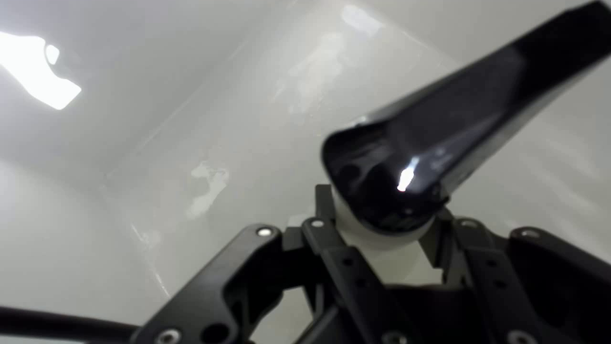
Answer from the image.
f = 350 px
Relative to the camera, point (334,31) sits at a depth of 41.2 cm.
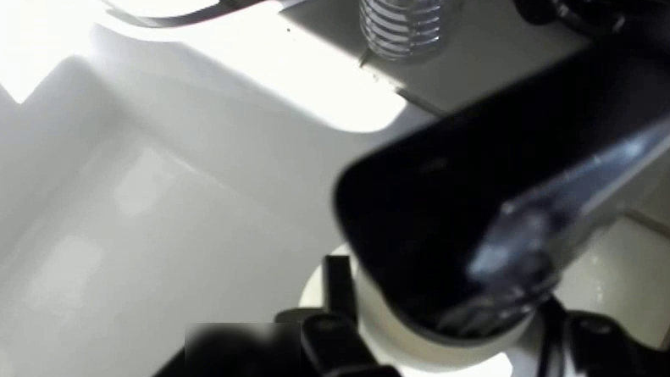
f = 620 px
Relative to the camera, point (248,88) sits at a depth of 41.6 cm.
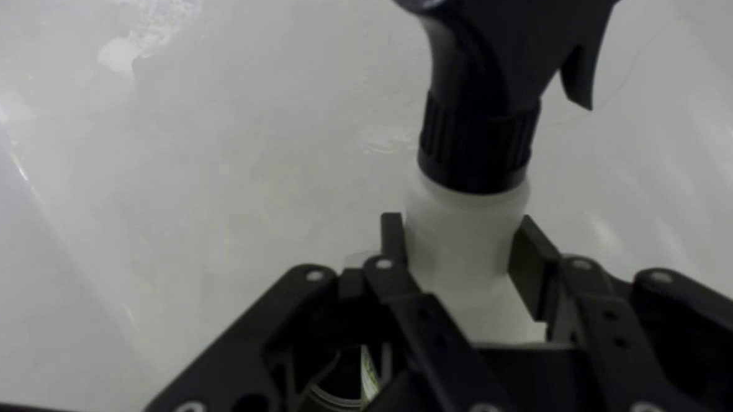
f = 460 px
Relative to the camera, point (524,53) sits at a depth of 10.5 cm.
